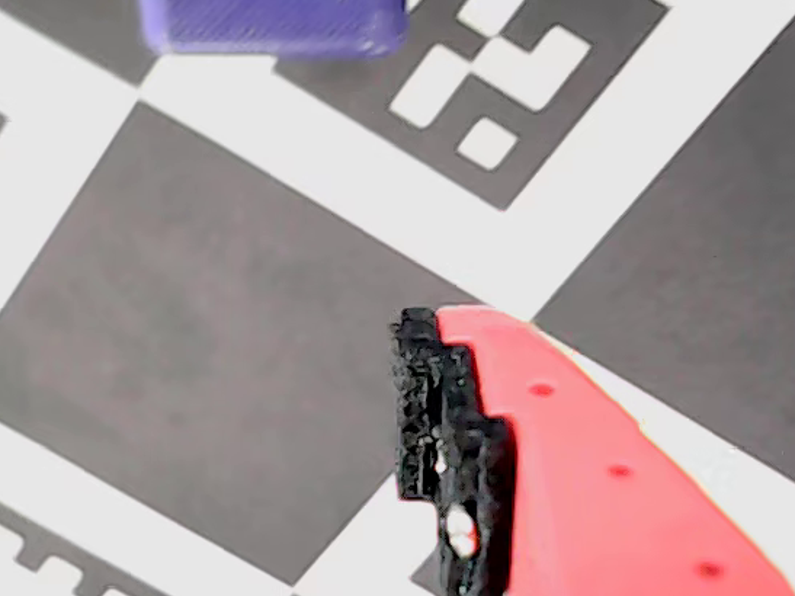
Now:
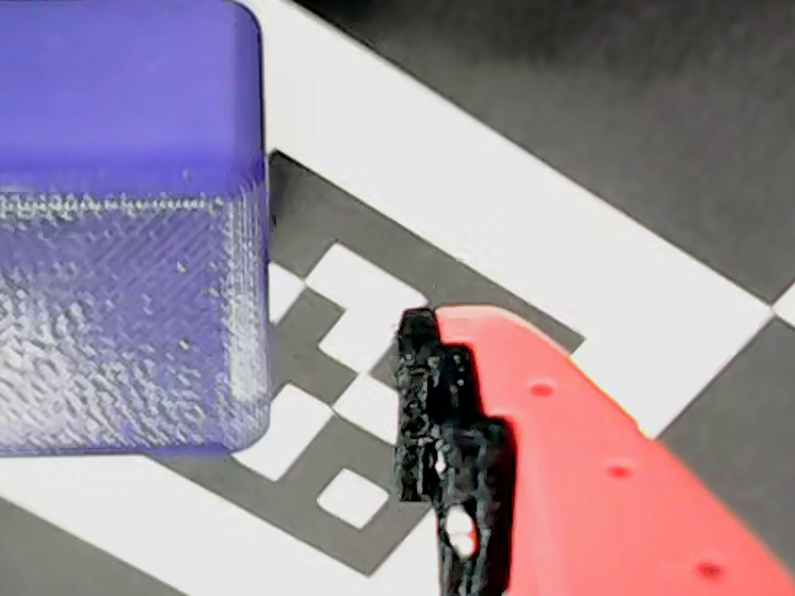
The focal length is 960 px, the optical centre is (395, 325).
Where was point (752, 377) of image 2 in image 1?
[682, 167]
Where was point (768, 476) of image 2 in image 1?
[701, 238]
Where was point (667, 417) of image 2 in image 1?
[629, 194]
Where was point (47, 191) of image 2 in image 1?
[266, 35]
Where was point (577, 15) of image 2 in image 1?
out of view
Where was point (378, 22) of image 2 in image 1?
out of view
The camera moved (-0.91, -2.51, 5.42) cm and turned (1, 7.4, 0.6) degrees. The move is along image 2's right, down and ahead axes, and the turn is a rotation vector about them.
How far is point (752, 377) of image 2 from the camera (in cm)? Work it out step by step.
Match in image 1: (682, 167)
Lens distortion: small
With the camera's turn undone = (682, 167) rotated by (-1, -7.4, -0.6) degrees = (549, 186)
Shift in x = 549 - 752 = -203 px
Pixels from centre = 549 - 395 = 154 px
Depth = (focal length * move right - pixels from centre * move ahead) / shift = (960 * (-0.91) - 154 * 5.42) / (-203) = (-873.6 - 834.68) / (-203) = -1708.28 / (-203) = 8.4 cm
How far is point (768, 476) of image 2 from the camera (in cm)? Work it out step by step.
Match in image 1: (701, 238)
Lens distortion: too large to triangulate
Estimated depth ≈ 8.9 cm
